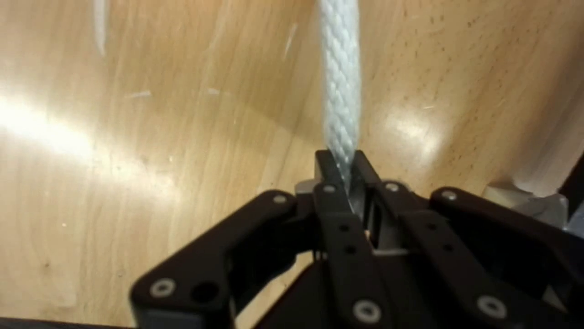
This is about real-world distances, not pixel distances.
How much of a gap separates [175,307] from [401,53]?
158 millimetres

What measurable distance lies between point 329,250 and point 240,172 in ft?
0.354

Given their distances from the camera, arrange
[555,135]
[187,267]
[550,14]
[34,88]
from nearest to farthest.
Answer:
1. [187,267]
2. [34,88]
3. [550,14]
4. [555,135]

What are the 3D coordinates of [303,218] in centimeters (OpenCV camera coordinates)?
(0.3, 1.8, 11.5)

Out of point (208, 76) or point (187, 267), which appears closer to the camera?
point (187, 267)

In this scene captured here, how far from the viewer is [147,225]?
18.6 centimetres

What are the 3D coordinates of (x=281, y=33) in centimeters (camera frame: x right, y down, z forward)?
(-0.6, -6.4, 16.1)

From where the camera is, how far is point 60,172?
168 millimetres

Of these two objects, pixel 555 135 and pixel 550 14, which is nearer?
pixel 550 14

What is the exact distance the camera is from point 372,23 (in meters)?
0.166

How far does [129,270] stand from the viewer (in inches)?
7.69

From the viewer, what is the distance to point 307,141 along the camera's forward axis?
0.184m

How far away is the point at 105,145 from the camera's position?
6.55 inches

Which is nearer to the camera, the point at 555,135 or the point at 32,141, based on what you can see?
the point at 32,141

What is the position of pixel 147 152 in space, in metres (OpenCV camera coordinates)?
(-0.075, -0.007, 0.171)

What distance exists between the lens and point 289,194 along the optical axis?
0.122 meters

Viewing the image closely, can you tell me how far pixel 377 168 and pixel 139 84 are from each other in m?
0.135

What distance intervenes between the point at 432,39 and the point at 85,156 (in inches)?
7.35

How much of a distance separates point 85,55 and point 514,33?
0.216 meters

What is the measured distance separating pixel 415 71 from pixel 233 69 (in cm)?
9.6

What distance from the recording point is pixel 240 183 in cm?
18.7

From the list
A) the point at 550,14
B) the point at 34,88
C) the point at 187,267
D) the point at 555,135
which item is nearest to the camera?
the point at 187,267

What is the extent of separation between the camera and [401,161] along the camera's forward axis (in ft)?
0.655
